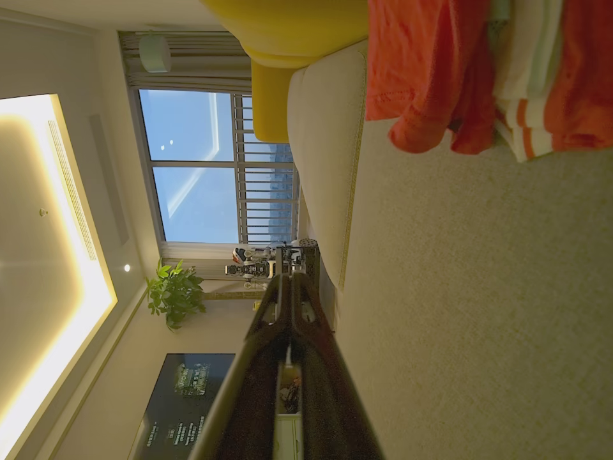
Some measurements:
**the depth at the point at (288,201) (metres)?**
4.158 metres.

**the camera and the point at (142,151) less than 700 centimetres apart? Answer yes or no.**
Yes.

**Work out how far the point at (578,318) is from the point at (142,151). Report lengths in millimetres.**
3835 millimetres.

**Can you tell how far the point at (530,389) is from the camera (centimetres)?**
15.8 centimetres.

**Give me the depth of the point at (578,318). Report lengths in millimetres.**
132 millimetres.

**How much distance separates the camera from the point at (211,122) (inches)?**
139.5 inches.

